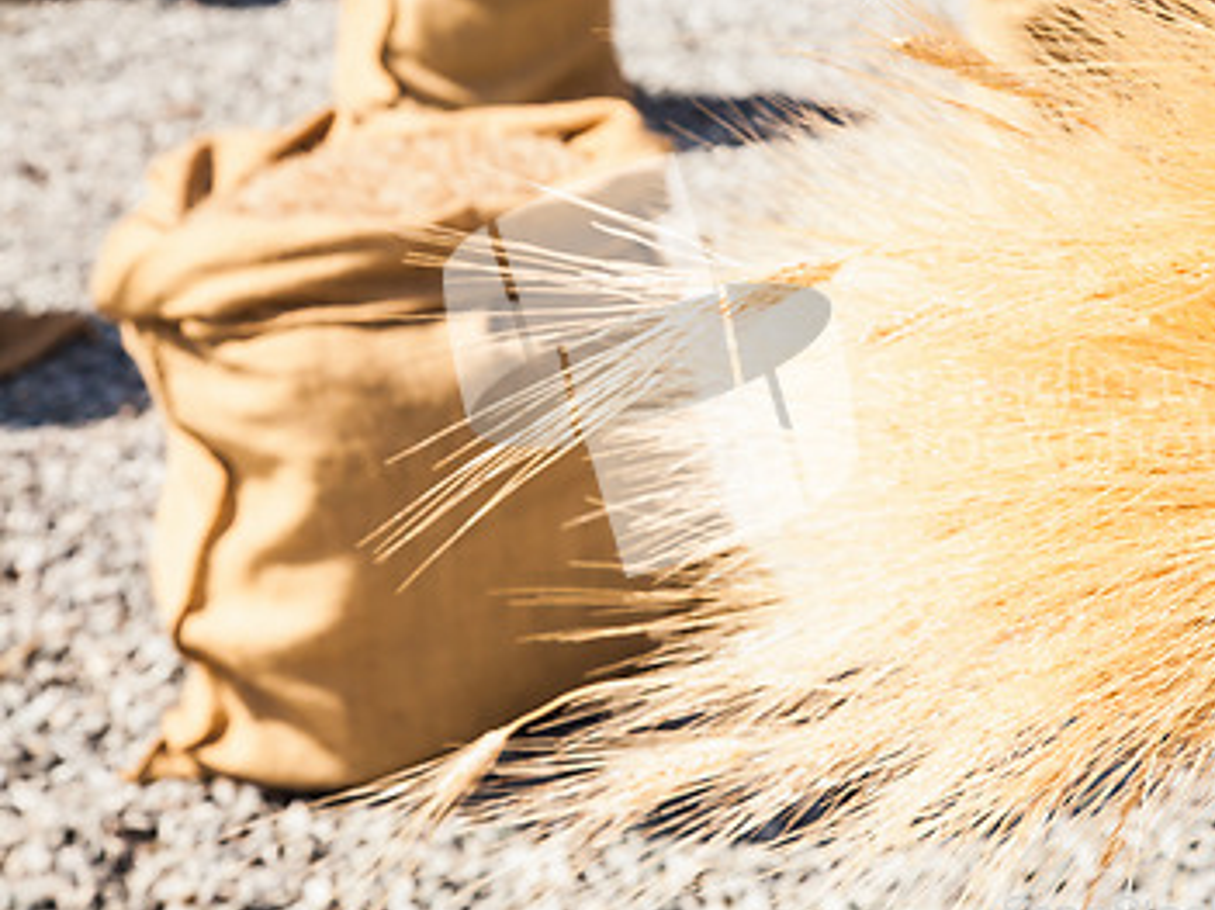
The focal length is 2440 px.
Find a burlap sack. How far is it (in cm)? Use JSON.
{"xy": [337, 455], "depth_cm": 193.1}
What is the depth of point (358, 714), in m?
2.016
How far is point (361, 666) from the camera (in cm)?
199.5
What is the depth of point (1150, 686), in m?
1.287
